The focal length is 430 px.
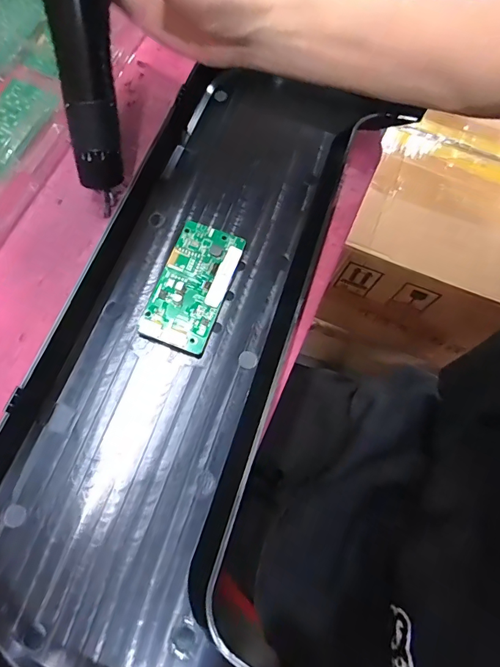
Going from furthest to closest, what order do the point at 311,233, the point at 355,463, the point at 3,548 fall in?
the point at 355,463 → the point at 311,233 → the point at 3,548

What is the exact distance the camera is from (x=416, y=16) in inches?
9.68

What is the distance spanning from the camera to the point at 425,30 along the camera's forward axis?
0.825 ft

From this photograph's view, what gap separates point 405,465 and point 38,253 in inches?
14.68

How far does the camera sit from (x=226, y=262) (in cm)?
30.6

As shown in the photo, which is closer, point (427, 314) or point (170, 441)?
point (170, 441)

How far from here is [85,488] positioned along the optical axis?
26.3cm

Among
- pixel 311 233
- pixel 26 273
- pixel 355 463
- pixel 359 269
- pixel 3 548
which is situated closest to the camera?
pixel 3 548

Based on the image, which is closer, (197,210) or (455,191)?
(197,210)

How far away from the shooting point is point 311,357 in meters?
1.135

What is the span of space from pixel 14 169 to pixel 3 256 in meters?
0.079

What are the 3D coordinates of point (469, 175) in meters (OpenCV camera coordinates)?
(0.338, -0.256, 0.699)

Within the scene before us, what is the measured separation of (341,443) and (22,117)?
424mm

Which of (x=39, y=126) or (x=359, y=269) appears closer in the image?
(x=39, y=126)

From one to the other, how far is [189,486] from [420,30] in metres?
0.307

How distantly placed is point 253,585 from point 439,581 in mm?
185

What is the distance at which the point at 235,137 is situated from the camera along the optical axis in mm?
346

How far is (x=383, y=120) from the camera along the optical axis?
35.8 centimetres

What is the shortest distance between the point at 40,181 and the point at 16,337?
13.1 centimetres

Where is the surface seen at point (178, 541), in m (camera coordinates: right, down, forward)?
(-0.044, 0.119, 0.260)

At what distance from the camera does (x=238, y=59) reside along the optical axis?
24.5 cm

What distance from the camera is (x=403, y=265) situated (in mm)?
626

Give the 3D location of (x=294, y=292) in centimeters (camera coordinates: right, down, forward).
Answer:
(3.0, -3.3, 31.8)
